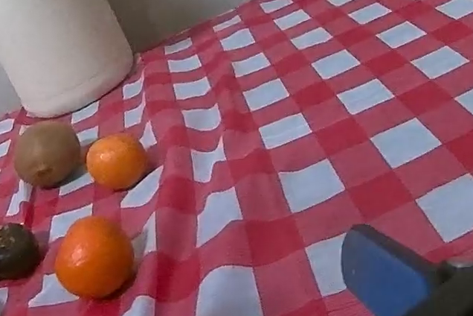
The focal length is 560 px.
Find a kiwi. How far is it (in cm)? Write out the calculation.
Pixel: (48, 151)
Edge pixels: (47, 122), (47, 187)
Apparent size = 187 - 122 = 65 px
True size ≈ 4.7 cm
Distance = focal length × true size / apparent size = 560 × 4.7 / 65 = 40.5 cm
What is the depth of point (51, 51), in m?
0.503
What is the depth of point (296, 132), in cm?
32.3
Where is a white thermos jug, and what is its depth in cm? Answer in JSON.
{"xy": [44, 13], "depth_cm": 49.1}
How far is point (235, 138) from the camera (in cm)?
34.0
